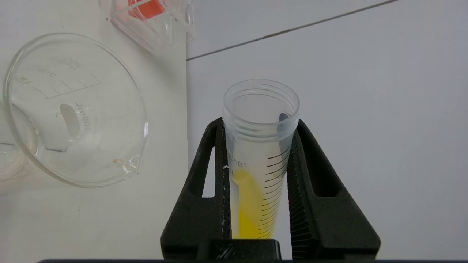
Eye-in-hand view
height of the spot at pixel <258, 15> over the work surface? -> 146 millimeters
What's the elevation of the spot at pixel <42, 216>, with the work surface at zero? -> 0 millimeters
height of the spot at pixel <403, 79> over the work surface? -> 333 millimeters
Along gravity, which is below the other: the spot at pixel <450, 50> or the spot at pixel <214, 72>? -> the spot at pixel <214, 72>
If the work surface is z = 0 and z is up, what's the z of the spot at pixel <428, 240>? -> 314 millimeters
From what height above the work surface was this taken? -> 205 millimeters
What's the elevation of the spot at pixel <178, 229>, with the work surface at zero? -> 163 millimeters
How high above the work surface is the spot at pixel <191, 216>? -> 165 millimeters
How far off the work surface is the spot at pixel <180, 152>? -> 0 millimeters
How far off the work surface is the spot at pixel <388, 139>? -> 298 millimeters
